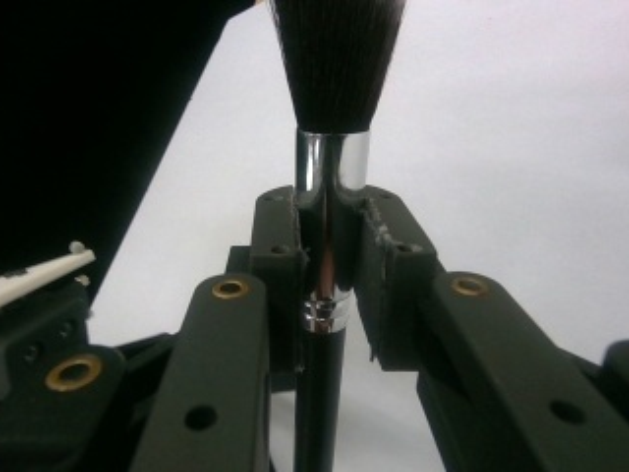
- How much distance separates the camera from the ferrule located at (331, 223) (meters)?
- Around 0.096 m
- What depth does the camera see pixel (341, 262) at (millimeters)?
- Around 100 mm
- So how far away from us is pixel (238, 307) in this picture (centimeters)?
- Around 7.0 cm
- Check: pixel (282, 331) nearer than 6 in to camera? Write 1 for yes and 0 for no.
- 1
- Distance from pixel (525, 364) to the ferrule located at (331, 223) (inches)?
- Around 1.9 in
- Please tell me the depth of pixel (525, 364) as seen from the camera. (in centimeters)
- Around 5.8 cm
